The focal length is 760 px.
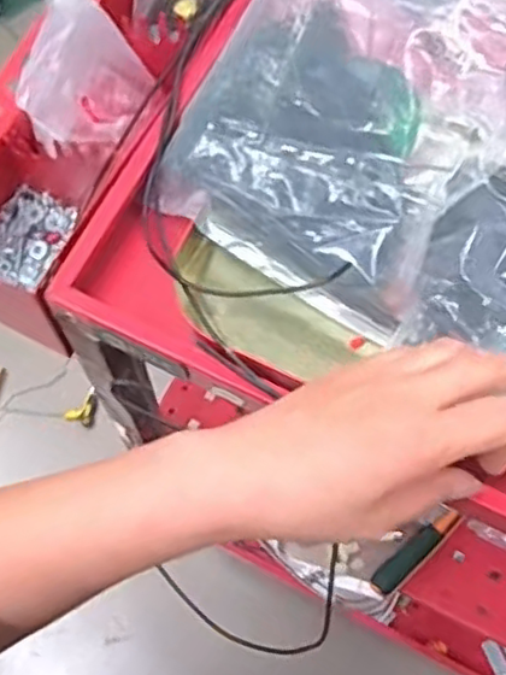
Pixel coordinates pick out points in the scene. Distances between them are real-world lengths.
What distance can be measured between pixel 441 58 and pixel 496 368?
216 mm

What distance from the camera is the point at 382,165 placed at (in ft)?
1.48

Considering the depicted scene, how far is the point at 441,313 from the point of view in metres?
0.42

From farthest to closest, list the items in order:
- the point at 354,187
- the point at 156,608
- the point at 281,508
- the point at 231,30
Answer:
the point at 156,608
the point at 231,30
the point at 354,187
the point at 281,508

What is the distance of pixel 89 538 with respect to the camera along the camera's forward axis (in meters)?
0.33

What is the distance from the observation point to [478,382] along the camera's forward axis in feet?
1.15

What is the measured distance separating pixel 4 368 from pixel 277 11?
1.09 m

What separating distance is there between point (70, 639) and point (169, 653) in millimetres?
178

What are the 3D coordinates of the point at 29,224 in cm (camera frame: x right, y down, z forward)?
(-16.8, -8.4, 57.6)

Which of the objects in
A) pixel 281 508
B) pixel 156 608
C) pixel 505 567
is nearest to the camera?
pixel 281 508

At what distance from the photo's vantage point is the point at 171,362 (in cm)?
44.2

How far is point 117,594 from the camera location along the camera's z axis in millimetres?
1294

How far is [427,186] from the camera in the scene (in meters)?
0.44

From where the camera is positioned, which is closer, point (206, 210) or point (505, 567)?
point (206, 210)

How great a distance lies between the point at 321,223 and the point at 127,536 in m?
0.21

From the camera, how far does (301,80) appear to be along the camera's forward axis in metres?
0.47

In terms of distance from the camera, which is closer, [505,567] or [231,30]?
[231,30]

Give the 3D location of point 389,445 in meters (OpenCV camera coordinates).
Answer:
(0.059, 0.047, 0.330)

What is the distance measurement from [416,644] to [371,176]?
0.93 meters

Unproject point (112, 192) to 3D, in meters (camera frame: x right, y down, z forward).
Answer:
(-0.086, -0.088, 0.474)

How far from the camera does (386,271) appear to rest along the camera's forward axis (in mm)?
453

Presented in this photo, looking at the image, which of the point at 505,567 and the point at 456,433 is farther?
the point at 505,567

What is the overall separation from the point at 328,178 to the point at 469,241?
86 mm
